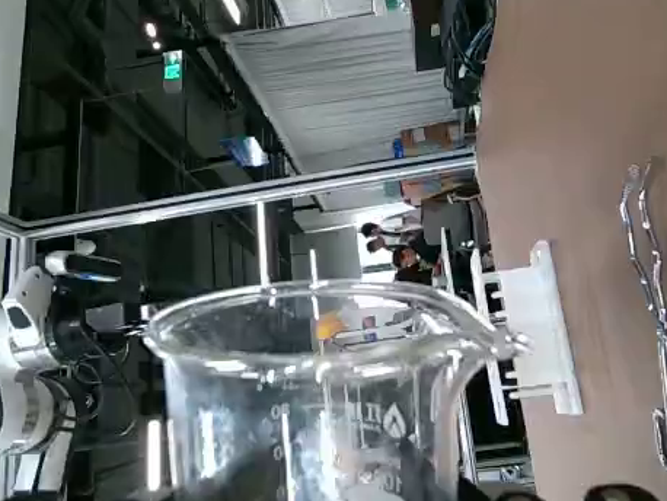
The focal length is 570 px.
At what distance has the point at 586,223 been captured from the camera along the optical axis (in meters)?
0.537

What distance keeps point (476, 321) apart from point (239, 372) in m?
0.060

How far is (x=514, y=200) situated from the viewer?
889 millimetres

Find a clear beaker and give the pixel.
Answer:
(328,423)

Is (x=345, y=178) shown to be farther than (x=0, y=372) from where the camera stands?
Yes

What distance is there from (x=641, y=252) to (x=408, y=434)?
363mm

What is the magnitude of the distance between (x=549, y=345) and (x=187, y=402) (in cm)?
65.8

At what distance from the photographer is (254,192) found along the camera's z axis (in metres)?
1.355

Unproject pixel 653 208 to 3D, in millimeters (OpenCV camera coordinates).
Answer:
(222, -29, 376)

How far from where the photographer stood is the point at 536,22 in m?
0.606

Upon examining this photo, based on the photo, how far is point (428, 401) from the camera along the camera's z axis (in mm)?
110

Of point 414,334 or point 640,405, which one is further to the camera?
point 640,405

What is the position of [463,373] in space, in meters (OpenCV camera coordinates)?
(0.027, 0.025, 0.115)

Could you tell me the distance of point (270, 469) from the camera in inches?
4.30

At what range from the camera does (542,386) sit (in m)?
0.702

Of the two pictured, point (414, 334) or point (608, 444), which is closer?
point (414, 334)

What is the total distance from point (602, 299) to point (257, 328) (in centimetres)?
45.9

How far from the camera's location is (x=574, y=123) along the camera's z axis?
0.528 meters
